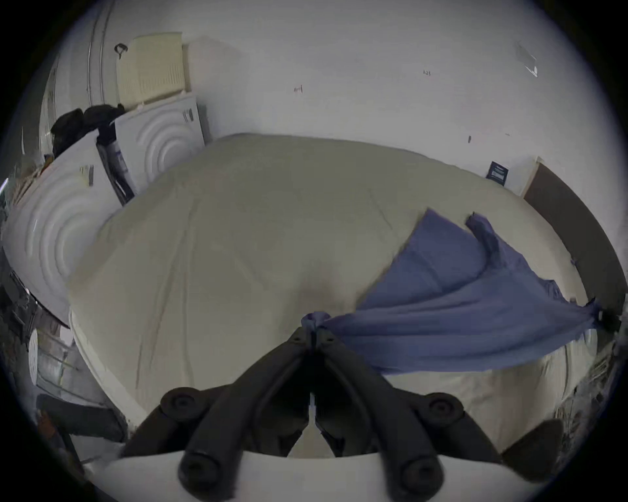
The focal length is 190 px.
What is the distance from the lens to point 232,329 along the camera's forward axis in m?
0.211

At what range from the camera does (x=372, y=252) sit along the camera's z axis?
297 millimetres

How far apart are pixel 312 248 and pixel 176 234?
0.950 feet

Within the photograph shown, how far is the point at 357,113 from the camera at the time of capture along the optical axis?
0.767m

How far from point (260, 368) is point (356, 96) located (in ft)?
3.511

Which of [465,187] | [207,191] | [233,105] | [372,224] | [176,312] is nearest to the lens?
[176,312]

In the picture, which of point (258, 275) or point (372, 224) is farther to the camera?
point (372, 224)

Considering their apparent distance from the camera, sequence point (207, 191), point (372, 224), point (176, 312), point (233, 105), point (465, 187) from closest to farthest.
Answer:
1. point (176, 312)
2. point (372, 224)
3. point (207, 191)
4. point (465, 187)
5. point (233, 105)

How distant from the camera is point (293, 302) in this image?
0.239 meters

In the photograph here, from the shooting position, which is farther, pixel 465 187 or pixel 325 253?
pixel 465 187

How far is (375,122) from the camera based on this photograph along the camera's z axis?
782mm

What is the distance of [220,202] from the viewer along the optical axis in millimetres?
390

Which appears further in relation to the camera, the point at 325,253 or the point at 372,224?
the point at 372,224

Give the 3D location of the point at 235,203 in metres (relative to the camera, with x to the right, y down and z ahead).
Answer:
(-0.179, -0.110, 0.386)

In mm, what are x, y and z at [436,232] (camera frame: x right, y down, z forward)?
(240, -39, 316)

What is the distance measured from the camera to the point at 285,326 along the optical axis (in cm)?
21.7

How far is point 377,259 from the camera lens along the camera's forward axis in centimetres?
28.8

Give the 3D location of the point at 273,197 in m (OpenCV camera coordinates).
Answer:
(-0.093, -0.122, 0.399)

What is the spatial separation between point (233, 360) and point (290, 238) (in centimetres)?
20.9

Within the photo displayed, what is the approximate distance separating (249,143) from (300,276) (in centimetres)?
77.4

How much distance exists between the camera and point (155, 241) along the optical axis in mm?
307

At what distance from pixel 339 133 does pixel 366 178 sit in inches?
22.85

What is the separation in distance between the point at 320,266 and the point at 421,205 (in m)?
0.323
